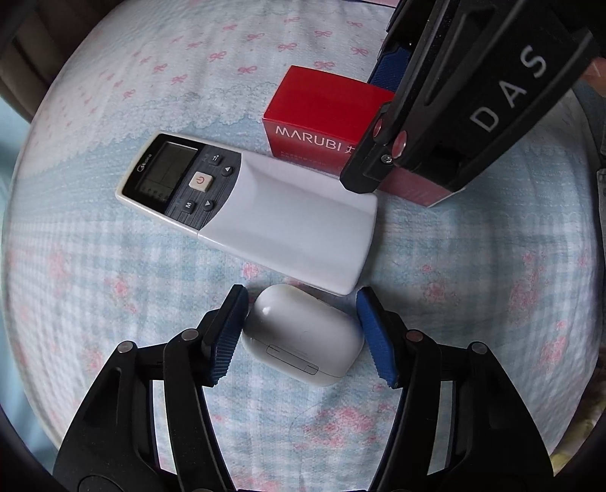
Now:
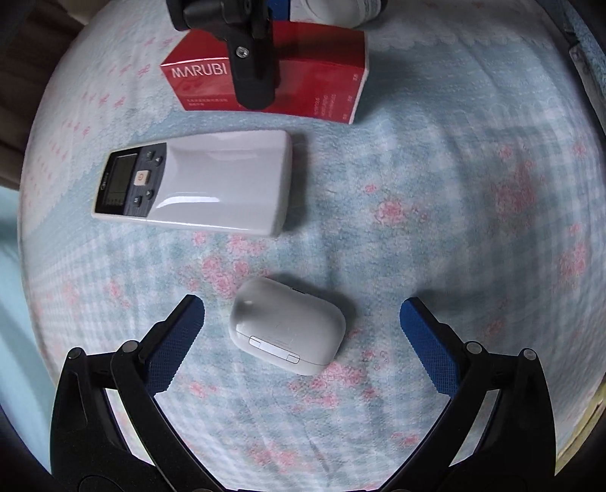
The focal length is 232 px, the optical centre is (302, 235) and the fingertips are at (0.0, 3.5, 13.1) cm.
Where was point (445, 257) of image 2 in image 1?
[465, 336]
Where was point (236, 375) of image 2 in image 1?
[251, 411]
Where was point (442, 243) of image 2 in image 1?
[466, 324]
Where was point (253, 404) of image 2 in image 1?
[259, 438]
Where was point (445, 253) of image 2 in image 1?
[465, 333]
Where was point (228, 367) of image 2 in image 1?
[243, 402]
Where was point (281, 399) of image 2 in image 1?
[290, 437]
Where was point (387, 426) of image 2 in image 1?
[373, 468]
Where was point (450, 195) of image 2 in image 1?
[481, 287]
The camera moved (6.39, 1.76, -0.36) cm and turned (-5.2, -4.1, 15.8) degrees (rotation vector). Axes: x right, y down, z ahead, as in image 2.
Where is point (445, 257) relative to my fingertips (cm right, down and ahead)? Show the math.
Match in image 1: (465, 336)
Lens distortion: too large to triangulate
Estimated depth: about 15.4 cm
Right of the camera: about 11.0 cm
Down from the camera: about 1.7 cm
From the fingertips = (right, down, depth) - fingertips = (11.0, 1.7, 15.4) - (0.0, 3.5, 13.1) = (11.0, -1.8, 2.3) cm
Would closing now pinch that exact spot? no
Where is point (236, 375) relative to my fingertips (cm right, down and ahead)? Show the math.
Match in image 1: (251, 411)
Lens distortion: too large to triangulate
Estimated depth: about 16.6 cm
Right of the camera: about -5.6 cm
Down from the camera: about 11.9 cm
From the fingertips = (right, down, depth) - fingertips = (-5.6, 11.9, 16.6) - (0.0, 3.5, 13.1) = (-5.6, 8.4, 3.5) cm
Would closing now pinch that exact spot? no
